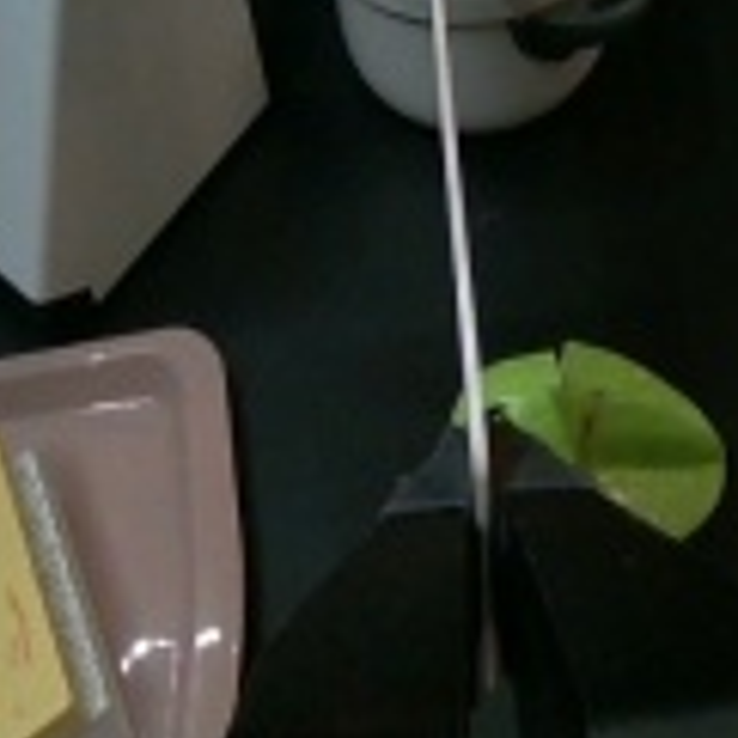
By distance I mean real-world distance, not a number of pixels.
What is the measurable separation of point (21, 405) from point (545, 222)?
0.191 meters

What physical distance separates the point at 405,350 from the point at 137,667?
0.376 feet

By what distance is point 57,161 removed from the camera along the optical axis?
12.93 inches

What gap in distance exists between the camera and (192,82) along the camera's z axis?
36.1 centimetres

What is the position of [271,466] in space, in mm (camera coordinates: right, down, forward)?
(-31, 24, 320)

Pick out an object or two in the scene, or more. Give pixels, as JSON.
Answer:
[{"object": "blade", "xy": [454, 143]}]

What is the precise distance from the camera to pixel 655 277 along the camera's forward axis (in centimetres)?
32.8

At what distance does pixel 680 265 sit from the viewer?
329 millimetres

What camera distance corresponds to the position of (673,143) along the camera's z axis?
35.4cm

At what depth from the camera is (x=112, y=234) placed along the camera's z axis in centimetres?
35.5

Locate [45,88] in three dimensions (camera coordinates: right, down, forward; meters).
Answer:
(-0.105, -0.069, 0.319)

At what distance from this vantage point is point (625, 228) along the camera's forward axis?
33.9cm

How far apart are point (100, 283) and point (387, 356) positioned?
0.109m

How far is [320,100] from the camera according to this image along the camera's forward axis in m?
0.394

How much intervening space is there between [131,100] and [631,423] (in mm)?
192
